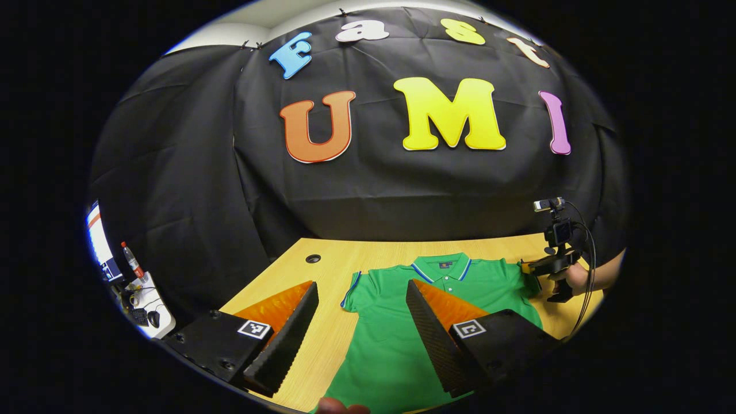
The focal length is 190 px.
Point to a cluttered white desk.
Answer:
(144, 305)

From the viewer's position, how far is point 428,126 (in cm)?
48.3

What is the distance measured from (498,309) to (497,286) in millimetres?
80

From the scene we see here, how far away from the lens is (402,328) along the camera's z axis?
280 mm

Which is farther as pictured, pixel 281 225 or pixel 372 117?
pixel 281 225

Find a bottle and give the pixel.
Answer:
(131, 261)

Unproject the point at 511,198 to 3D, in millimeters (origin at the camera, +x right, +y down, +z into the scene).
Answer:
(501, -52, 492)

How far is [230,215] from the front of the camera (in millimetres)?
631

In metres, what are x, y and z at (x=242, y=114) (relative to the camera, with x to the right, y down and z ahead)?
(-0.539, -0.480, 0.556)

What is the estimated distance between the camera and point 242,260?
26.30 inches

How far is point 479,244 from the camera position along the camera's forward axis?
52.7 cm

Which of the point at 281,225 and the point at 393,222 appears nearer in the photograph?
the point at 393,222

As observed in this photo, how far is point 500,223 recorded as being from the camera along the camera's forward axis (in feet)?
1.771

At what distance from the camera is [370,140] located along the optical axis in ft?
1.769

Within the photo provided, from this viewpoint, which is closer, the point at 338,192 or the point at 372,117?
the point at 372,117

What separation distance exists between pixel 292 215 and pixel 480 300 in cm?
71.3

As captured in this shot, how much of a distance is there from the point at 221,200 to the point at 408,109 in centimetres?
80.5

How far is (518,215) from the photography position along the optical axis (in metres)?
0.501

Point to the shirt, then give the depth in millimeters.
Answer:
[391, 339], 257 millimeters

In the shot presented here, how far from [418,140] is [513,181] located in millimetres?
366
